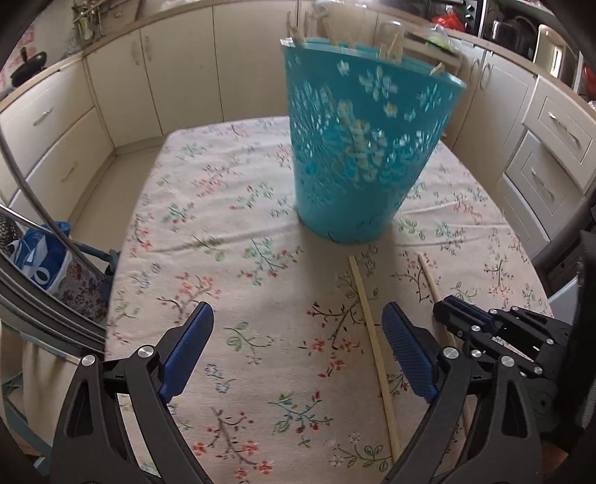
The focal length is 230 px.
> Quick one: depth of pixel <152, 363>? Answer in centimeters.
Around 6.1 cm.
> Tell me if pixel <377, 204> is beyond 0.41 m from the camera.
no
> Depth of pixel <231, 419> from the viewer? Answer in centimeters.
Depth: 11.6 cm.
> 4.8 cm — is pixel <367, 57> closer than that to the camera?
no
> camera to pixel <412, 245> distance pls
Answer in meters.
Roughly 0.213 m.
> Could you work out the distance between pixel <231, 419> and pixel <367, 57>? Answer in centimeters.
Straight line: 22.2 cm.
